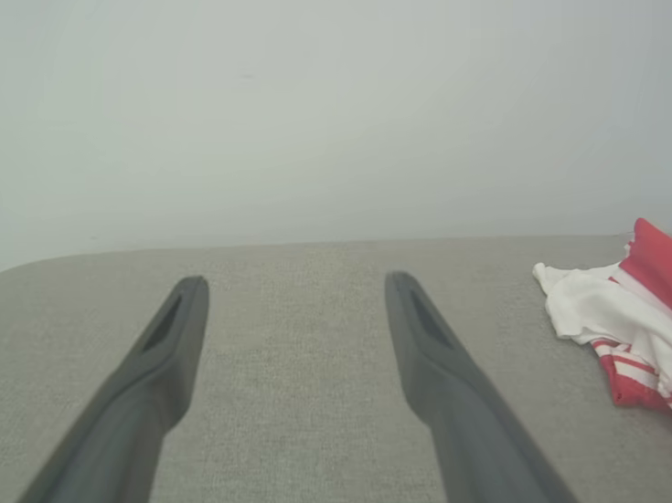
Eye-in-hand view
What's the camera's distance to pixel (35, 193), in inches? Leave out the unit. 25.8
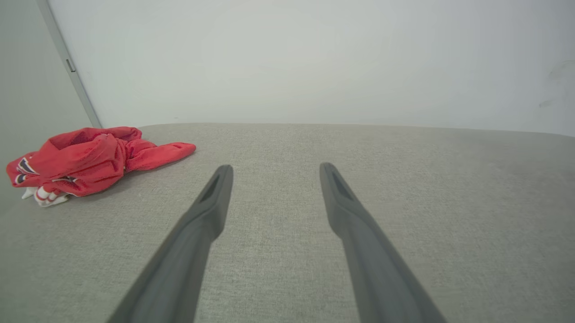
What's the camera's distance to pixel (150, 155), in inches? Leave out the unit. 12.7
